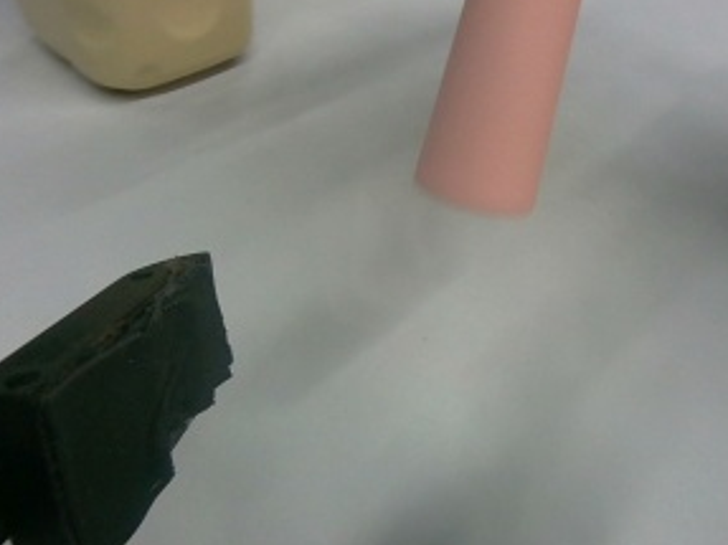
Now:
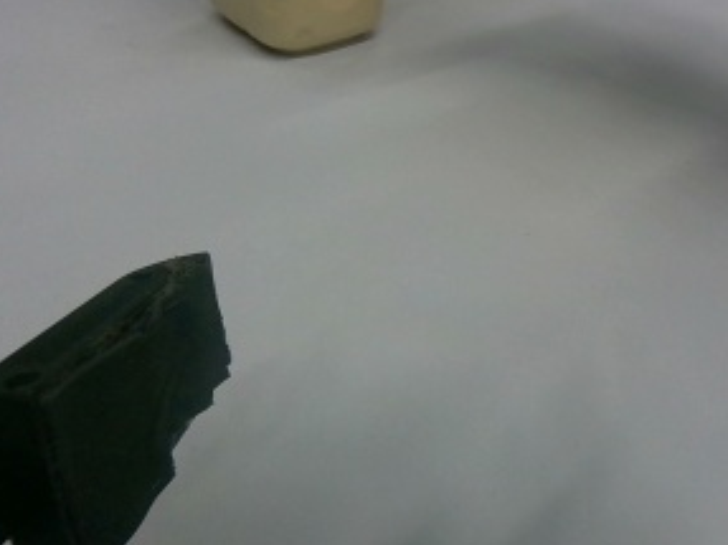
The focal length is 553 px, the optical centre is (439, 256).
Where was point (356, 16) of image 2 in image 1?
[217, 42]
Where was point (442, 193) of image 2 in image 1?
[320, 287]
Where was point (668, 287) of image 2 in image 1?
[583, 393]
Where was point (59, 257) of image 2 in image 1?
out of view
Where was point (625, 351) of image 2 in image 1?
[532, 494]
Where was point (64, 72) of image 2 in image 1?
out of view
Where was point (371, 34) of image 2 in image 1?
[242, 57]
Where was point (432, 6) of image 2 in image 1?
[320, 12]
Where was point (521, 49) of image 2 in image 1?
[423, 68]
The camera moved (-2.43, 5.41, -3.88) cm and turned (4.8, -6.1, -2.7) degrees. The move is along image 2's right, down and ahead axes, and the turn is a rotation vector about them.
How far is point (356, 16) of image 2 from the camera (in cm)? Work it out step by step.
In image 1: (217, 42)
Lens distortion: small
Corrected for the turn = (217, 42) rotated by (-4.8, 6.1, 2.7) degrees = (296, 92)
Shift in y = 92 - 16 = 76 px
Pixels from centre = 92 - 256 = -164 px
Depth = (focal length * move down - pixels from centre * move ahead) / shift = (553 * 5.41 - (-164) * (-3.88)) / 76 = (2991.73 - 636.32) / 76 = 2355.41 / 76 = 31.0 cm
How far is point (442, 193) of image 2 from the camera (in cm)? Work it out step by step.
In image 1: (320, 287)
Lens distortion: small
Corrected for the turn = (320, 287) rotated by (-4.8, 6.1, 2.7) degrees = (377, 329)
Shift in y = 329 - 193 = 136 px
Pixels from centre = 329 - 256 = 73 px
Depth = (focal length * move down - pixels from centre * move ahead) / shift = (553 * 5.41 - 73 * (-3.88)) / 136 = (2991.73 - (-283.24)) / 136 = 3274.97 / 136 = 24.1 cm
